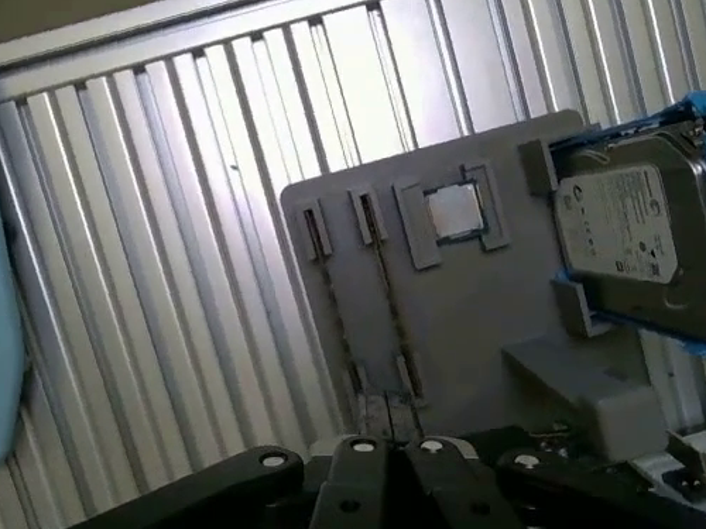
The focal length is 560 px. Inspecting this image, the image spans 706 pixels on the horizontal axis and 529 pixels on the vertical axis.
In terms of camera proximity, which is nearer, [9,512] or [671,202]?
[671,202]

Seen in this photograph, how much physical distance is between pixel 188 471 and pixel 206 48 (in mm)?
286

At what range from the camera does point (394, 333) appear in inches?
14.72

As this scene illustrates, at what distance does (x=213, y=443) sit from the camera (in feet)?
1.25

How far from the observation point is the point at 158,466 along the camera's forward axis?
384 mm

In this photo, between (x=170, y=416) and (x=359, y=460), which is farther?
(x=170, y=416)

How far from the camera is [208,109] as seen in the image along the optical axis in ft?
1.19

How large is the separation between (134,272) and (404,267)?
18.1 cm

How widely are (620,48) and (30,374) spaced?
1.494 feet

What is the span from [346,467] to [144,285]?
0.999 feet

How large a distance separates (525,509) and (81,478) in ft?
1.21

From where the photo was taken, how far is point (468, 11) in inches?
14.33

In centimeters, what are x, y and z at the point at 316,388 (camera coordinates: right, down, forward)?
(-2.5, 8.5, 38.3)

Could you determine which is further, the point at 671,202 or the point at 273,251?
the point at 273,251

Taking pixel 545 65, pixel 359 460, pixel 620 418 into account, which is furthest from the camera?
pixel 545 65

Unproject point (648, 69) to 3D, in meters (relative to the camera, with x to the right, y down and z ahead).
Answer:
(0.200, -0.132, 0.374)

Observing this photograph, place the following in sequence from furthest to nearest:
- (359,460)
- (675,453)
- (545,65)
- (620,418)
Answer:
1. (545,65)
2. (675,453)
3. (620,418)
4. (359,460)

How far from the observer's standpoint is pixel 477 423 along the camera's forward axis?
1.254ft

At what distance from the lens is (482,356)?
1.242 ft

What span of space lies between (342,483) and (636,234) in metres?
0.24

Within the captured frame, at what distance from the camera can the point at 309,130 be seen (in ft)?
1.21

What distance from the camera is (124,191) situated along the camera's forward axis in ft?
1.20

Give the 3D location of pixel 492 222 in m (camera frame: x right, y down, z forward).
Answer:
(0.090, -0.027, 0.362)
